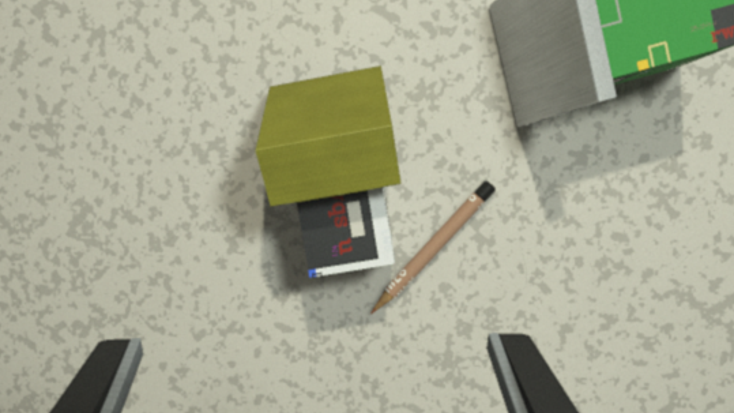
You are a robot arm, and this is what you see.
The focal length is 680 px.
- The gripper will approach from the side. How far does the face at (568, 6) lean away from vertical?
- 15 degrees
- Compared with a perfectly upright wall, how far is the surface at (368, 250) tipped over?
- 90 degrees
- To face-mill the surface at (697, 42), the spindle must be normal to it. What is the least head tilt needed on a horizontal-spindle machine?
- 90 degrees
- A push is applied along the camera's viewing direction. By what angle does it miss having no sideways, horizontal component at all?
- 3 degrees
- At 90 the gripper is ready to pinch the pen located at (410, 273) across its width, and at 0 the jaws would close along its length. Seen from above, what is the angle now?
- 48 degrees
